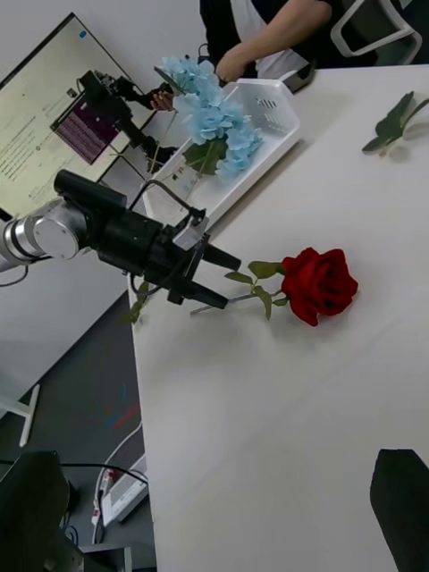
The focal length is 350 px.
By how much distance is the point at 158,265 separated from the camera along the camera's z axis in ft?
1.610

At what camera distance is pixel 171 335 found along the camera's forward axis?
649 millimetres

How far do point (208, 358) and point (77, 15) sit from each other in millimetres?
2328

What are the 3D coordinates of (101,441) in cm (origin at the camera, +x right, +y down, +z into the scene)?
(-61.1, 87.1, 196.4)

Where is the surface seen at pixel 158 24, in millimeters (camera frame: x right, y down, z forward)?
(-315, -1611, 2129)

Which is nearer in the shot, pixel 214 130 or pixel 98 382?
pixel 214 130

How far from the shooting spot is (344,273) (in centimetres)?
40.6

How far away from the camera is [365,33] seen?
123.8 centimetres

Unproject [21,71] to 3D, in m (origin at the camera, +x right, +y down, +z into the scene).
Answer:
(-0.969, -1.110, 1.788)

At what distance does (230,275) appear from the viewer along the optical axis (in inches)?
21.76

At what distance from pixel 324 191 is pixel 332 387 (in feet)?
1.104

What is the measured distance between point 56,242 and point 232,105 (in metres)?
0.531

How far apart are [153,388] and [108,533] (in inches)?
52.54

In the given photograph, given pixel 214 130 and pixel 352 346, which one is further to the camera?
pixel 214 130

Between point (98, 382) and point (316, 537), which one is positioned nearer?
point (316, 537)

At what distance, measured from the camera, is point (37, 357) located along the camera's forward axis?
3.023m

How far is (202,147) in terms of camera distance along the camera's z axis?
0.878m

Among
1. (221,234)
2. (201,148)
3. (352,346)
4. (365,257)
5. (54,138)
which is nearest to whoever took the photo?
(352,346)

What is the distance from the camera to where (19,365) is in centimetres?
301.3

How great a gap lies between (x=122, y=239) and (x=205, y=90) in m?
0.471

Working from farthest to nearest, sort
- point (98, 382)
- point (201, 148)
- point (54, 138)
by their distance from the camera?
point (98, 382) → point (54, 138) → point (201, 148)

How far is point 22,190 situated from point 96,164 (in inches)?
17.16

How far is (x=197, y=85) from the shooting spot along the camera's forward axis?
759 millimetres
